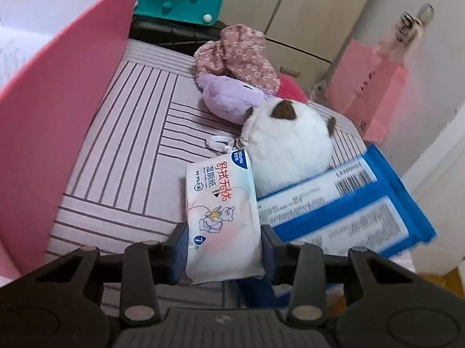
How much is the width of the white tissue pack located at (221, 194)? [millimetres]
Answer: 38 mm
Can you tell me whether the white plush or the blue wipes pack located at (357, 204) is closer to the camera?
Answer: The blue wipes pack
Any idea how far the white tissue pack located at (221, 194) is from the white plush located at (287, 151)? [millimetres]
Answer: 62 mm
Camera-to-white tissue pack located at (221, 194) range? [millimetres]
Answer: 157 mm
